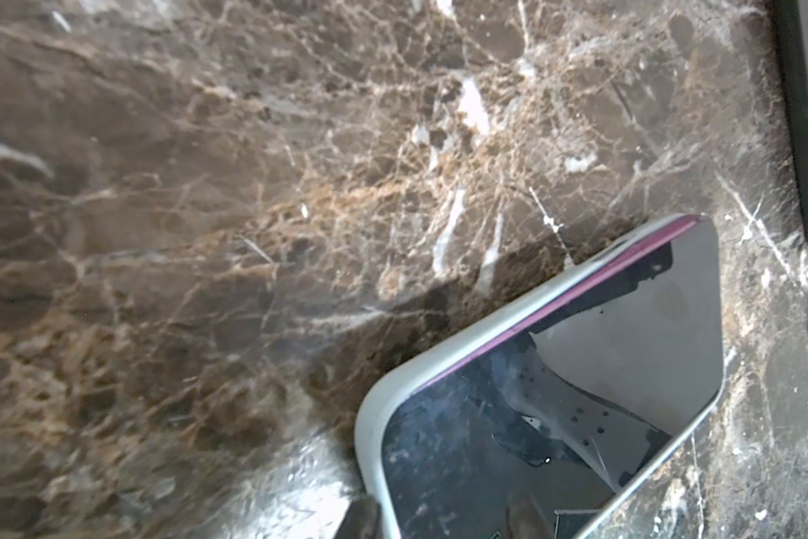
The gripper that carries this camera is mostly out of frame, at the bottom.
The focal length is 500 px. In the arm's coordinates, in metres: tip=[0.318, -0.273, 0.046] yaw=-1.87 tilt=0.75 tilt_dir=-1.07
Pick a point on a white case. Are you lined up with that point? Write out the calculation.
White case: at (367, 426)
Spot straight below the gripper: (375, 481)
Error right in the picture: about 0.000 m
Error up in the picture: about 0.011 m
Picture right, in the arm's axes = (cos(yaw), sin(yaw)) = (cos(-1.87), sin(-1.87)) = (-0.295, -0.956)
Picture up, in the arm's axes = (-sin(yaw), cos(yaw)) = (0.956, -0.295)
Move = error right * picture right + error up * picture up = 0.000 * (-0.295, -0.956) + 0.011 * (0.956, -0.295) = (0.011, -0.003) m
Target = tip + move = (0.318, -0.273) + (0.011, -0.003) = (0.329, -0.276) m
Distance to move = sqrt(0.011^2 + (-0.003)^2) = 0.011 m
Lined up (within 0.02 m)? 0.011 < 0.02, so yes
